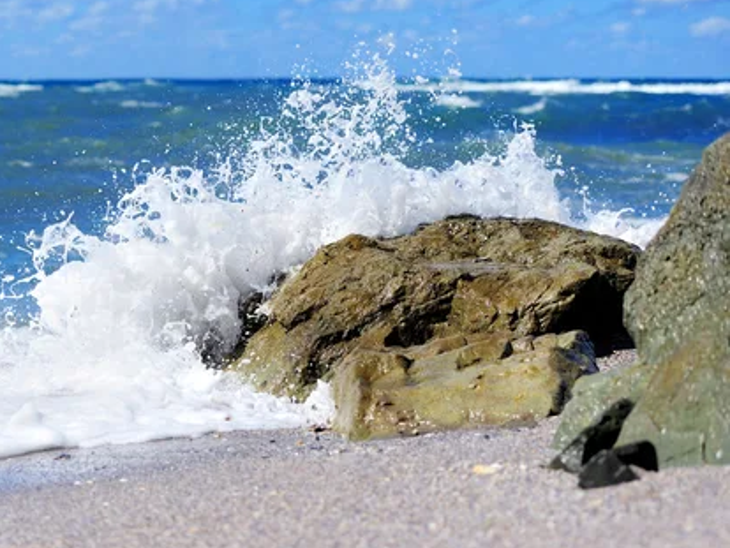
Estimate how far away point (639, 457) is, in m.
4.168
